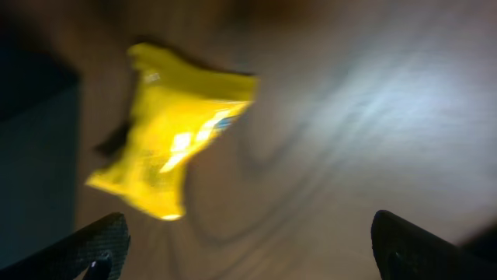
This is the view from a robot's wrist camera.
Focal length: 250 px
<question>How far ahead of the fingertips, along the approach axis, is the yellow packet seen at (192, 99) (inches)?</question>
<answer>1.7 in</answer>
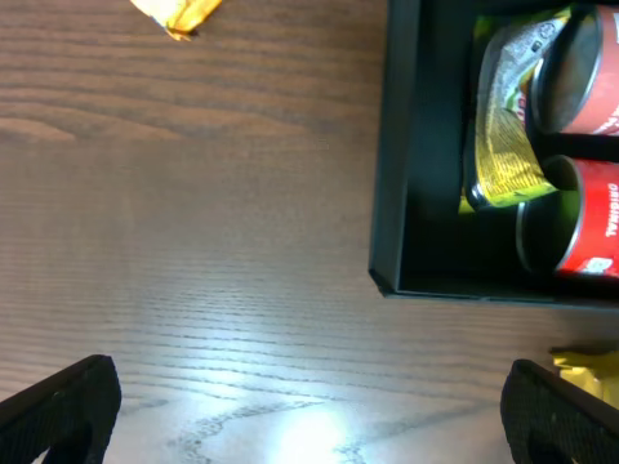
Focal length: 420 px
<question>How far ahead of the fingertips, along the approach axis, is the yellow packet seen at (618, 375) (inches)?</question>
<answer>4.6 in</answer>
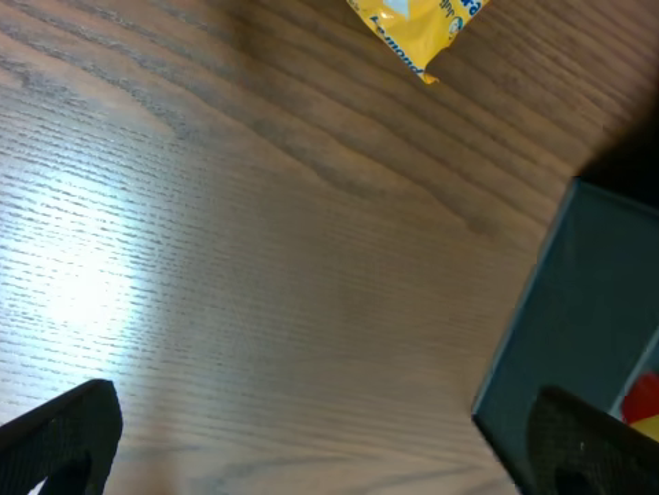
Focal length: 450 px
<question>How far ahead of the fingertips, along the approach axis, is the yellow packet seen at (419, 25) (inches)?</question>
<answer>5.0 in</answer>
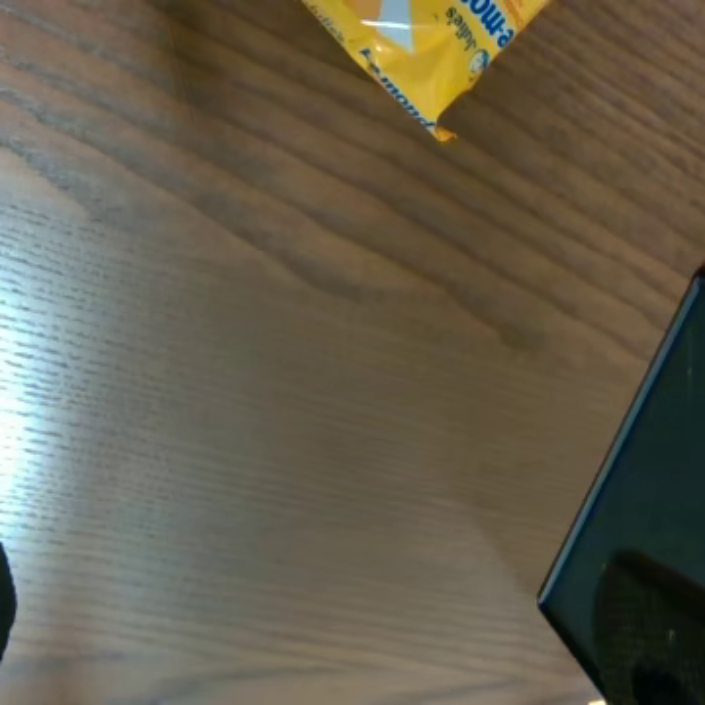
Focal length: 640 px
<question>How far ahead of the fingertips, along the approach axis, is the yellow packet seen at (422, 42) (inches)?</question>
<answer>4.9 in</answer>
